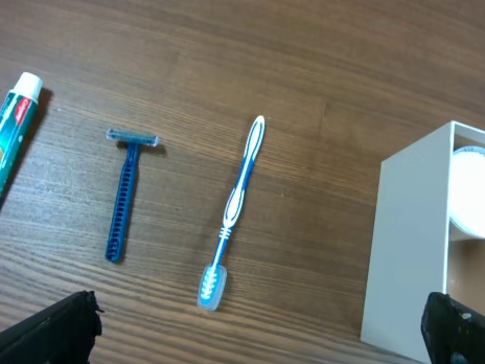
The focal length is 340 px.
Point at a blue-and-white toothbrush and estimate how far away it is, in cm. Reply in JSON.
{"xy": [213, 280], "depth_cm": 27.6}
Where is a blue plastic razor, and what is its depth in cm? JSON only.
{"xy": [134, 139], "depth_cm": 29.7}
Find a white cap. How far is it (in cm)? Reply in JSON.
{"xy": [29, 83], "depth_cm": 28.5}
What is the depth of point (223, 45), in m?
0.360
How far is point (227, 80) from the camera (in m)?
0.350
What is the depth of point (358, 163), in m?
0.359
